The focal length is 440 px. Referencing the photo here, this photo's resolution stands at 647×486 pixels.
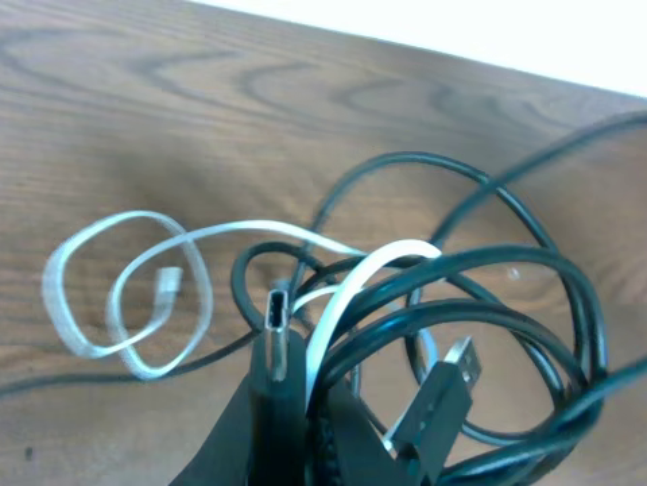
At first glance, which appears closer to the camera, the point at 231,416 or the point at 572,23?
the point at 231,416

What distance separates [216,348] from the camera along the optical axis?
299 mm

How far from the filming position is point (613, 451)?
41.5 cm

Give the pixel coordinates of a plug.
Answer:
[278, 321]

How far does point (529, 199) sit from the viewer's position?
522 millimetres

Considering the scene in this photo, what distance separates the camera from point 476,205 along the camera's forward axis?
478 millimetres

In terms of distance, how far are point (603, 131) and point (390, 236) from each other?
0.464 m

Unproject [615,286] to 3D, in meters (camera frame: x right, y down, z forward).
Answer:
(0.334, 0.050, 0.522)

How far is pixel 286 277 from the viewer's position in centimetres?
34.6

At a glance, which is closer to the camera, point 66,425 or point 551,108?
point 66,425

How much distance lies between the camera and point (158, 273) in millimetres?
303

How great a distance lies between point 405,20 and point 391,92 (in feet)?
0.313

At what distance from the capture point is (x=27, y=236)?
275 millimetres

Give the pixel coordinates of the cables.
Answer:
[399,292]

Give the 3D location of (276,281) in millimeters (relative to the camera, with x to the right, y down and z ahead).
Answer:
(-37, 30, 341)

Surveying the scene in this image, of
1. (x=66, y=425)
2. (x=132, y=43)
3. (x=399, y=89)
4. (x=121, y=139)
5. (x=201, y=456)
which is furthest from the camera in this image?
(x=399, y=89)

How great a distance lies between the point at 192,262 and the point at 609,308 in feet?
1.491

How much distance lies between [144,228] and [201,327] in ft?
0.274

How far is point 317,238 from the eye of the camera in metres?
0.373
